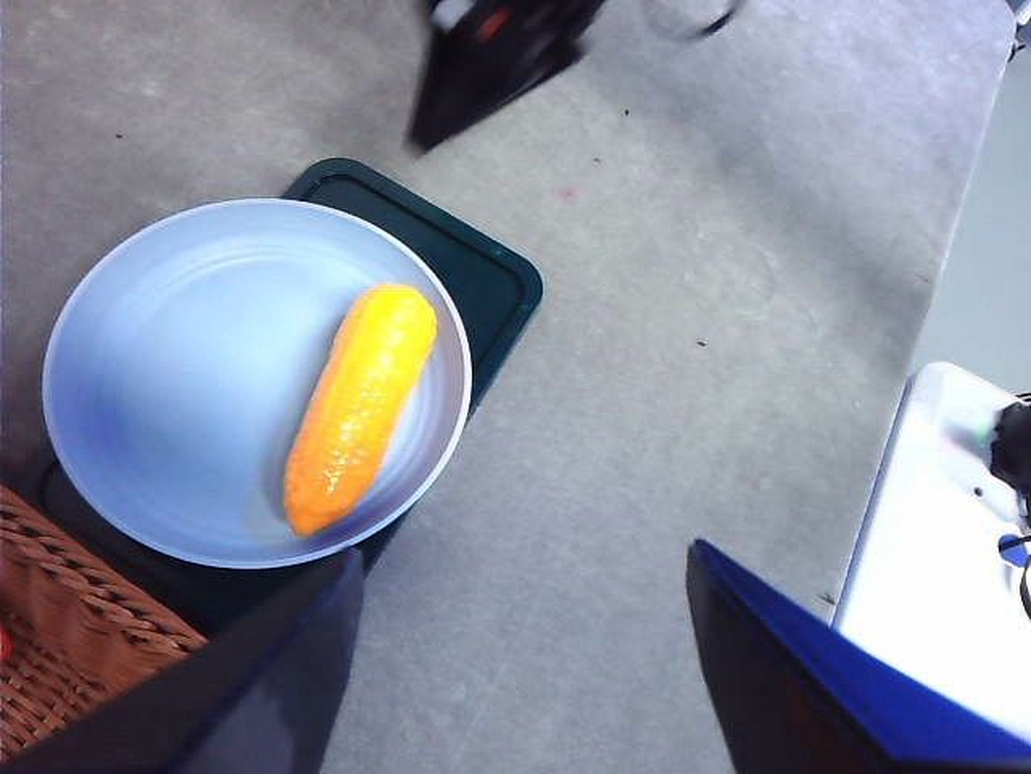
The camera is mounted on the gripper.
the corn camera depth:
36 cm
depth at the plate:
39 cm
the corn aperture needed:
4 cm
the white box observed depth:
43 cm
